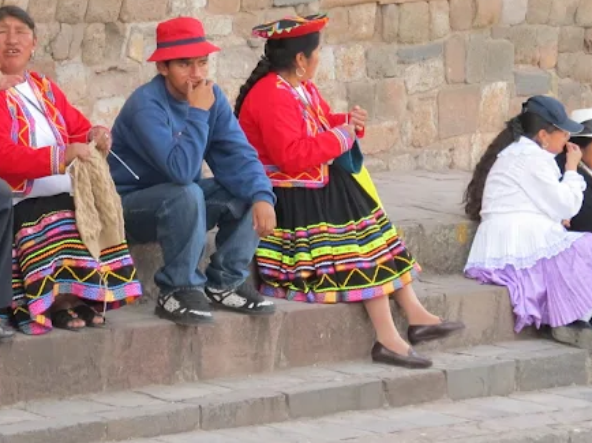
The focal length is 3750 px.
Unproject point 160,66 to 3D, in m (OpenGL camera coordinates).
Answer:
(-0.57, 0.66, -15.84)

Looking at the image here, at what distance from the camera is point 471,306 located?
17.8m

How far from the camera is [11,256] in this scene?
14.3 meters

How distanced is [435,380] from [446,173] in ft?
24.9

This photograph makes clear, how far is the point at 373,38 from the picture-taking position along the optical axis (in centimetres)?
2384

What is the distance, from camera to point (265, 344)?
52.3 ft

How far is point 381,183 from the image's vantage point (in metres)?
22.3

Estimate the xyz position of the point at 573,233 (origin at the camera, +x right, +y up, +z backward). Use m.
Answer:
(1.33, -0.06, -18.03)

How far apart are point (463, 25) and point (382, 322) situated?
8.65m

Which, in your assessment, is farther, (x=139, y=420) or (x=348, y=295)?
(x=348, y=295)

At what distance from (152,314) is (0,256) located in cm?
162

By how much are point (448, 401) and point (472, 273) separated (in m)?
2.12

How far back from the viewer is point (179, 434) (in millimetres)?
14338

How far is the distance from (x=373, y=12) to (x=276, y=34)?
7059 millimetres

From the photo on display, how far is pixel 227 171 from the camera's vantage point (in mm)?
16075

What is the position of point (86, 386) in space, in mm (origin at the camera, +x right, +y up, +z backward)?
(-817, -644, -14623)

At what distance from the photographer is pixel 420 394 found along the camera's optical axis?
53.0 feet

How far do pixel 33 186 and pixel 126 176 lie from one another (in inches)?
47.0

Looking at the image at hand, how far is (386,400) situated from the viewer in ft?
52.2
